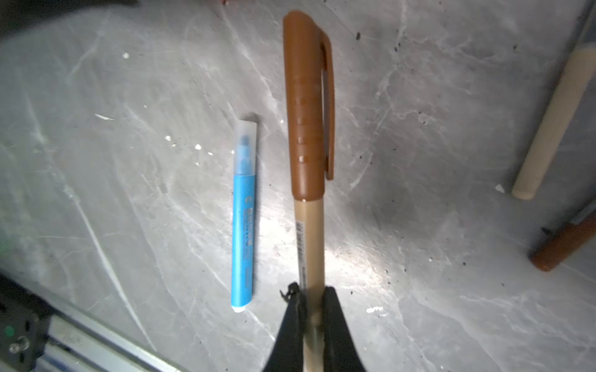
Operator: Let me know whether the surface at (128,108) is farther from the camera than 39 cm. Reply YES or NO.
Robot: NO
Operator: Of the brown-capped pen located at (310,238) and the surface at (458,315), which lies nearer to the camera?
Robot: brown-capped pen located at (310,238)
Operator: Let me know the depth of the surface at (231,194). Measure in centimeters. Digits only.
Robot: 16.2
